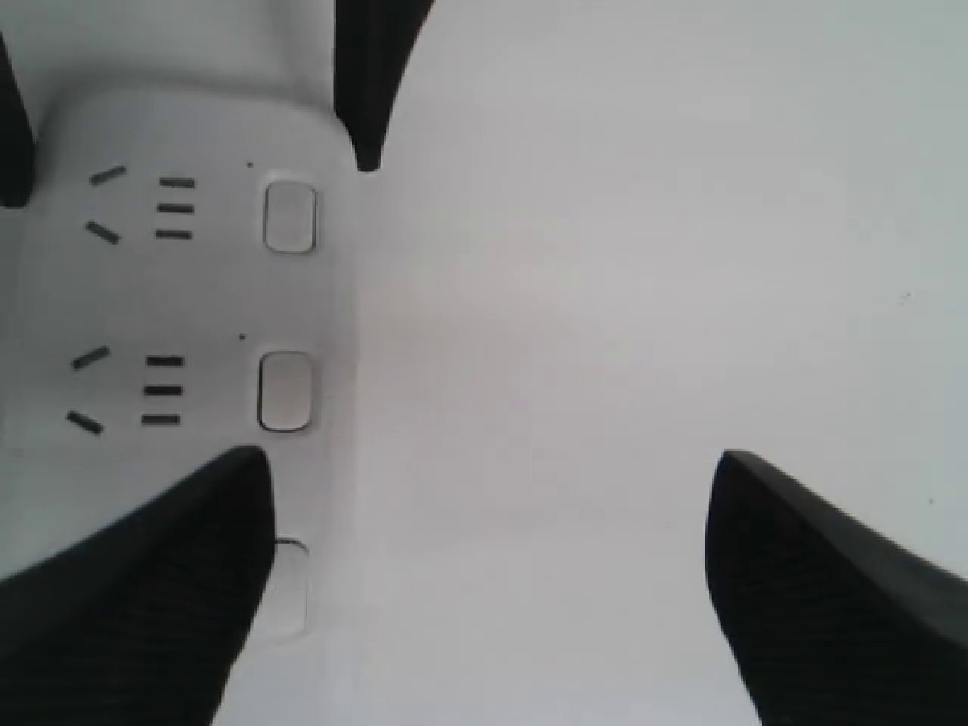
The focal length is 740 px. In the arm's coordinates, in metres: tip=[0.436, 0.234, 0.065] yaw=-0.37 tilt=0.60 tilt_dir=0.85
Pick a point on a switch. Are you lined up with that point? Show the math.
Switch: at (291, 200)
Spot straight below the gripper: (414, 520)
Gap right in the picture: about -0.036 m
Gap up in the picture: about 0.074 m
Picture right, in the arm's axes = (cos(yaw), sin(yaw)) = (cos(-0.37), sin(-0.37)) = (0.932, -0.362)
Picture up, in the arm's axes = (-sin(yaw), cos(yaw)) = (0.362, 0.932)
Move = gap right * picture right + gap up * picture up = -0.036 * (0.932, -0.362) + 0.074 * (0.362, 0.932) = (-0.007, 0.082) m
Target = tip + move = (0.436, 0.234) + (-0.007, 0.082) = (0.429, 0.316) m
Length of the move = sqrt((-0.007)^2 + 0.082^2) = 0.082 m
Lined up (within 0.02 m)? 0.082 >= 0.02, so no
